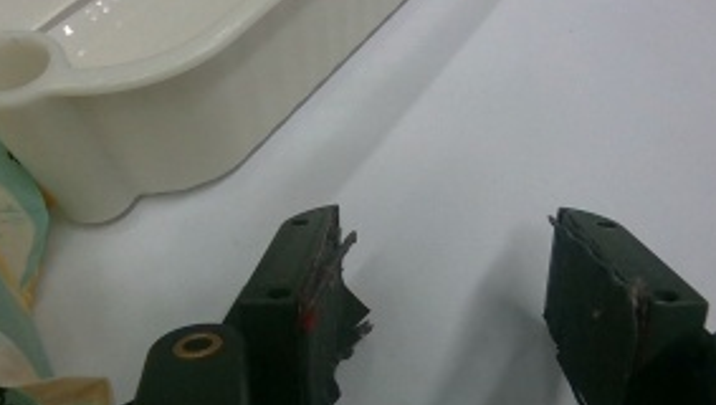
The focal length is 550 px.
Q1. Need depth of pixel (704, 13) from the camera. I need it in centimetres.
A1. 16.4 centimetres

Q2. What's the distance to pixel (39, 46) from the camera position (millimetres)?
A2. 96 millimetres

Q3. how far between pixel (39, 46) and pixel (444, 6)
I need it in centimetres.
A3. 10.8 centimetres

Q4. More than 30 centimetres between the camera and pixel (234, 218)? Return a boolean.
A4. False

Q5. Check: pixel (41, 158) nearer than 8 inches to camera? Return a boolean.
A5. True

